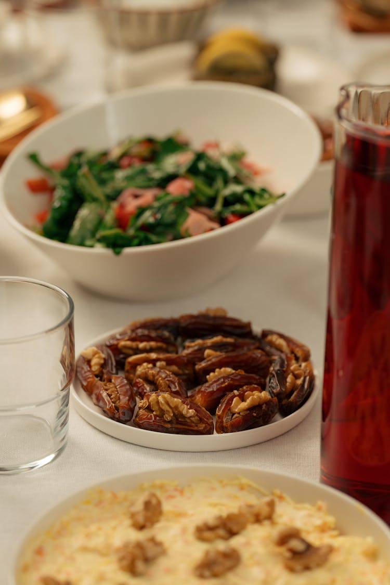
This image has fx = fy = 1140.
(1) Ranking the white round plate at pixel (183, 440) and the salad greens in bowl at pixel (146, 192) by distance from the camera, which comes out farther?
Solution: That would be the salad greens in bowl.
(2) Find the distance between the walnut piece at pixel (301, 551) and the white round plate at pixel (183, 440). In cm, please.
Solution: About 12.2 centimeters.
(3) Given the walnut piece at pixel (301, 551) and the stuffed date at pixel (172, 415), return the one farther from the camera.
Solution: The stuffed date is further.
(4) Does the spot at pixel (15, 300) fall at a range of less than 30 centimeters from the camera? Answer yes or no.
Solution: no
(5) Is the spot at pixel (45, 447) less than 200 centimeters from the camera? Answer yes or no.
Solution: yes
(6) Is it the spot at pixel (20, 420) or the spot at pixel (313, 303) that's farther from the camera?
Solution: The spot at pixel (313, 303) is more distant.
(7) Any idea how far the salad greens in bowl at pixel (146, 192) is from the stuffed date at pixel (172, 415) (cm)?
Solution: Best guess: 25.1 centimeters.
